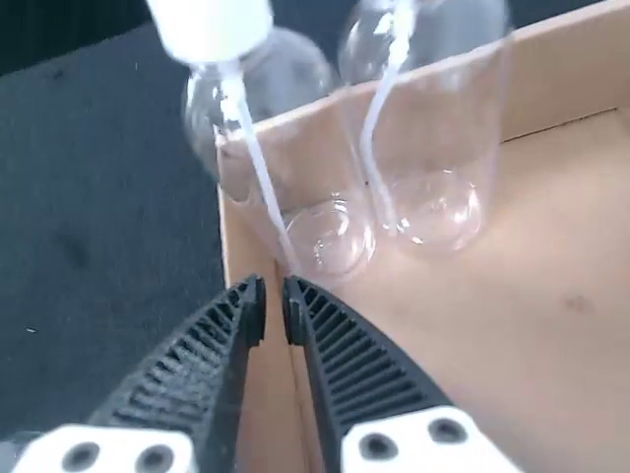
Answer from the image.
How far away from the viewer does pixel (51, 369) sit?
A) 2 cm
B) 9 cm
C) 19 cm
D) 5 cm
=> C
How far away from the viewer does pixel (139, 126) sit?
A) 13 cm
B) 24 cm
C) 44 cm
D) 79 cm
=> B
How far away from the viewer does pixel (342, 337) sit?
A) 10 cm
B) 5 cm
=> A
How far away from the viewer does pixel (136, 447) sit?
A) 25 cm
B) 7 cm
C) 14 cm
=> B
